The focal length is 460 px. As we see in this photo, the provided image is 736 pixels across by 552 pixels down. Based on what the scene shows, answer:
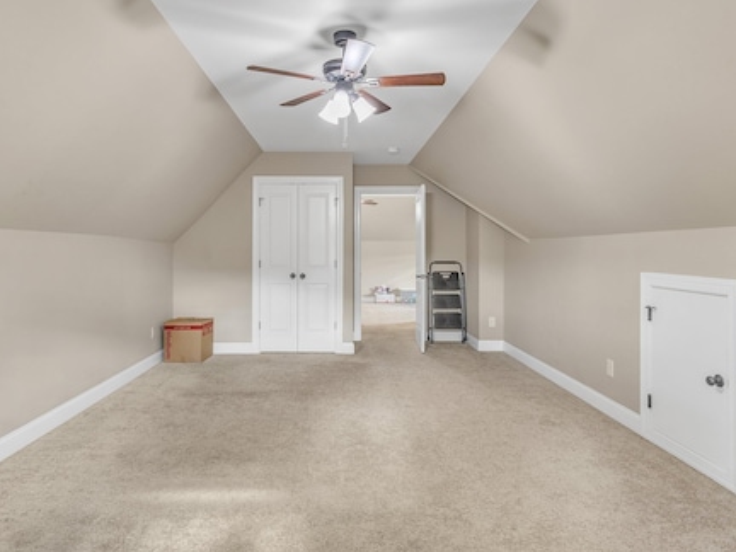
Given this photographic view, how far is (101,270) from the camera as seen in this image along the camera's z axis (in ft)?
12.3

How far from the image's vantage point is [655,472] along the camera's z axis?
275cm

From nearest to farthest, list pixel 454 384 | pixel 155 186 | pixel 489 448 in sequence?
pixel 489 448 < pixel 155 186 < pixel 454 384

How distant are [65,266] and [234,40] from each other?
2.10 m

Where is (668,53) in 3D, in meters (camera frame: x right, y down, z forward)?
(1.19, -0.89, 1.84)

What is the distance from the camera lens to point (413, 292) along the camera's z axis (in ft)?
34.6

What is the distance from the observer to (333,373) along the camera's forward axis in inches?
187

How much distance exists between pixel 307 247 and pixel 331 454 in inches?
121

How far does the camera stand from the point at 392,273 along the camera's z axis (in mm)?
10830

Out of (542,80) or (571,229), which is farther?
(571,229)

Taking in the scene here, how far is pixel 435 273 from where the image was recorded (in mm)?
6126

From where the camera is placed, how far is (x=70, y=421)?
328cm

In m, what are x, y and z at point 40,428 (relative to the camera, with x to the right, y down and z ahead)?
(-2.22, 1.02, 2.99)

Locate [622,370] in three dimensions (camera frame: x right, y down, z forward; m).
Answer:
(1.87, 0.69, 3.53)

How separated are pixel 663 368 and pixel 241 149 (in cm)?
410

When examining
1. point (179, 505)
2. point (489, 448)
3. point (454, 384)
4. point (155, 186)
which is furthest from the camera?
point (454, 384)

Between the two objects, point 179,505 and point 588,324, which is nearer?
point 179,505

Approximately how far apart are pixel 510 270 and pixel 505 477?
135 inches

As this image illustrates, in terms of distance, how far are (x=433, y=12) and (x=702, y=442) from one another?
281 cm

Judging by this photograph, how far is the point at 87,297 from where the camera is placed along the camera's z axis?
3.56 m

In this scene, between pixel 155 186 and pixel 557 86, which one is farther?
pixel 155 186

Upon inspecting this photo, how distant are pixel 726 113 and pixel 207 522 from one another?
285cm

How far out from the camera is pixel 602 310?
3.79 meters
